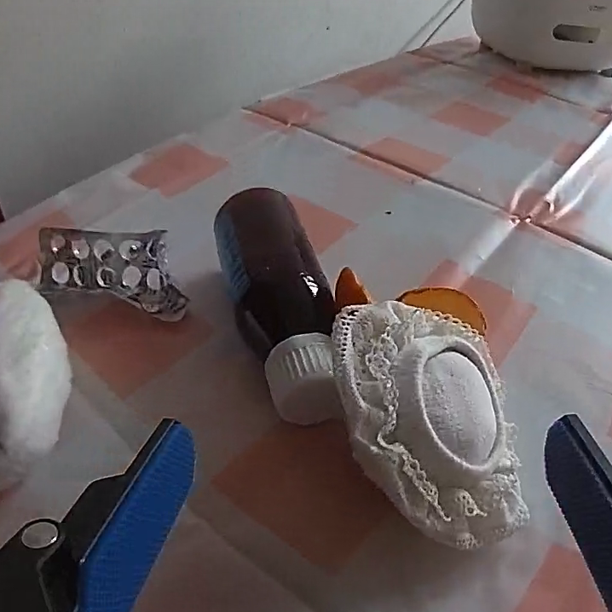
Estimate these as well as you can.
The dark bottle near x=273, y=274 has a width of 0.040 metres.
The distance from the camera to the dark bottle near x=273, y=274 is 0.206 metres.
